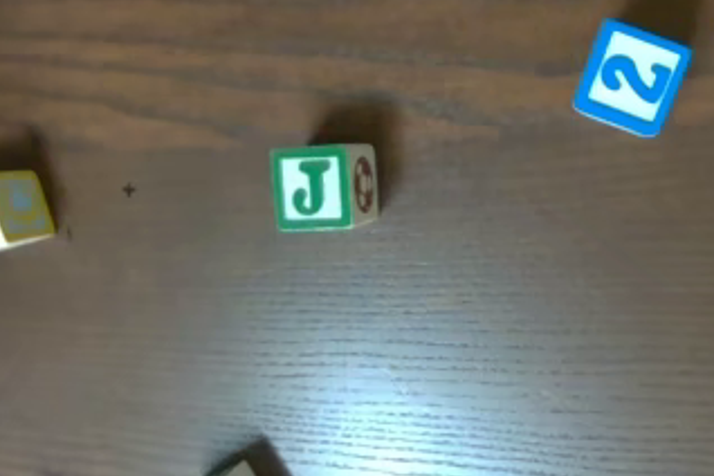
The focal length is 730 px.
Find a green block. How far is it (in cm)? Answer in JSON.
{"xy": [324, 176], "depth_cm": 26.0}
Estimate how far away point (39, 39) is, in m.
0.305
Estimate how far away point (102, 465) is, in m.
0.349
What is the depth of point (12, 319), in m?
0.341
